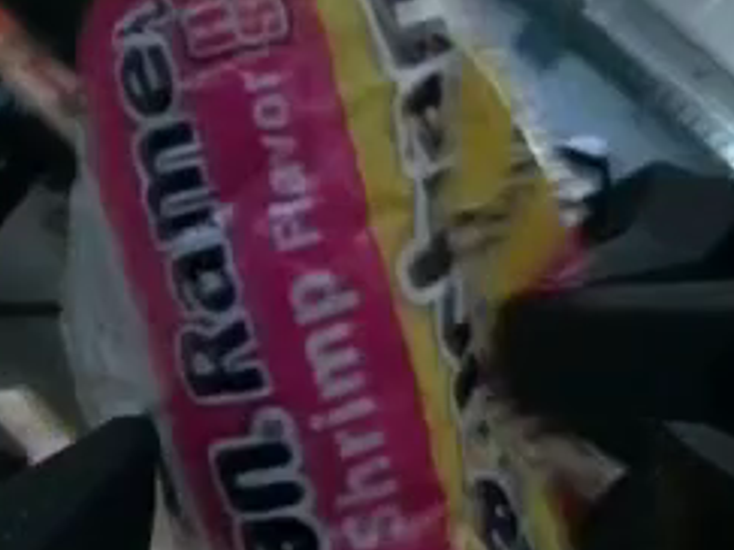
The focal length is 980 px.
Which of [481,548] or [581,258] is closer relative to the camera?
[481,548]

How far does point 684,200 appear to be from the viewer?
18.8 centimetres

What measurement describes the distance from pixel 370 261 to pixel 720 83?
4.317 meters

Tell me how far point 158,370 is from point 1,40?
128.75 inches

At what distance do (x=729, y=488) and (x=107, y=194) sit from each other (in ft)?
0.224

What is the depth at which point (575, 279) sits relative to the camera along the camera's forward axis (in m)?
0.137

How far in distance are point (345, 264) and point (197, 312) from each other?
0.016m

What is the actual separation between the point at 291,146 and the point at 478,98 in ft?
0.089

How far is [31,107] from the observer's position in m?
2.978

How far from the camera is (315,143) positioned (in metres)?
0.102

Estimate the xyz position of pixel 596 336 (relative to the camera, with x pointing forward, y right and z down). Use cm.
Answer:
(13.3, 3.1, 0.8)

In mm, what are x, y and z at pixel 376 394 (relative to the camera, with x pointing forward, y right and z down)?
(103, 1, 13)

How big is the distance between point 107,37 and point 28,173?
10.657ft

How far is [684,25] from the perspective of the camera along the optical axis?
409.3 cm

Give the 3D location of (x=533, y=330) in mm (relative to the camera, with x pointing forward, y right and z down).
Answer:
(128, 21, 7)

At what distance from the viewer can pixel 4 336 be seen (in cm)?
329.7

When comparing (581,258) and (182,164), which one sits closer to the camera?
(182,164)

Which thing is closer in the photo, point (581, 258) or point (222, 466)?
point (222, 466)

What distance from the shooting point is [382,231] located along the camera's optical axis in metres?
0.104

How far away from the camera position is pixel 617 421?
0.455 feet

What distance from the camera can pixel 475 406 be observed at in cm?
11.3
